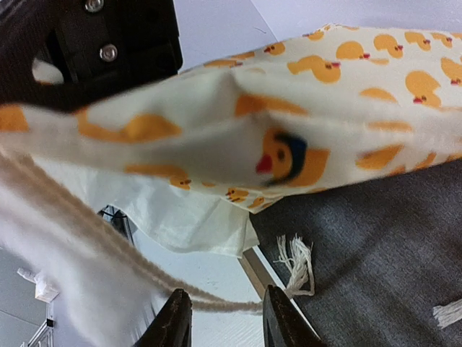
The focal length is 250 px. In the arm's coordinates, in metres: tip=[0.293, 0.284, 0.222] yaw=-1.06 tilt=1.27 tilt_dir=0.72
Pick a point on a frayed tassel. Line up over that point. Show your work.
Frayed tassel: pixel (299, 264)
Going straight down, the gripper lands at: (326, 326)
Offset right in the image: about -0.017 m
Offset up in the image: about 0.074 m
Image right, in the arm's axes = (cos(yaw), sin(yaw)) = (cos(-1.06), sin(-1.06)) = (0.489, -0.872)
Image up, in the arm's axes = (-sin(yaw), cos(yaw)) = (0.872, 0.489)
Move = offset right * image right + offset up * image up = -0.017 * (0.489, -0.872) + 0.074 * (0.872, 0.489) = (0.056, 0.051) m
Target = tip + move = (0.293, 0.284) + (0.056, 0.051) = (0.349, 0.335) m
Length of the move = sqrt(0.056^2 + 0.051^2) = 0.076 m
Lined up before the move (within 0.02 m)? 0.076 >= 0.02, so no
